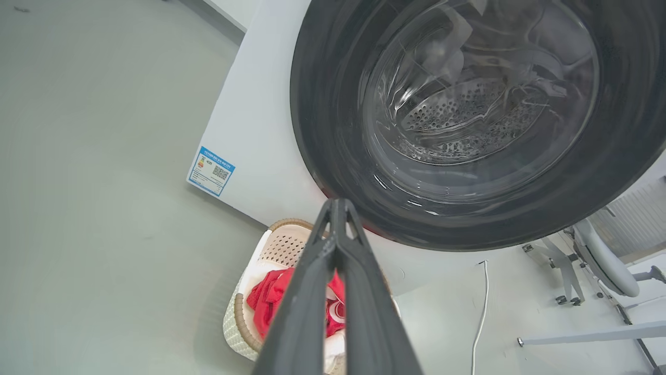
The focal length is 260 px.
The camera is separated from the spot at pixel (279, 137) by 0.405 m.
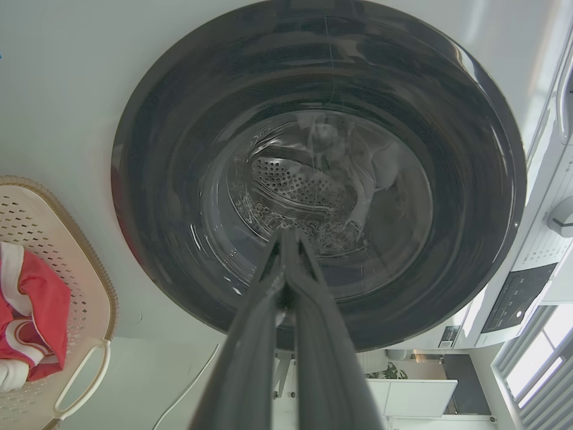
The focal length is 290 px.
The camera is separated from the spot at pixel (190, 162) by 0.334 m.
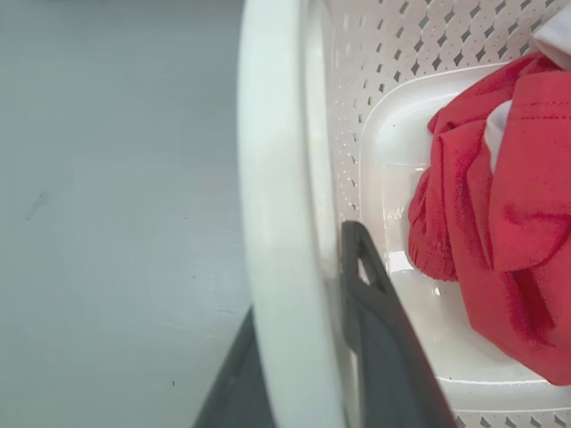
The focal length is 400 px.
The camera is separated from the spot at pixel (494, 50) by 0.181 m.
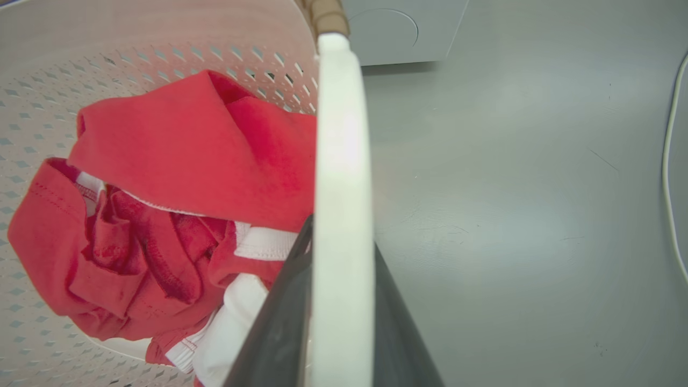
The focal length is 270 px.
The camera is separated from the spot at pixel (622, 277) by 0.280 m.
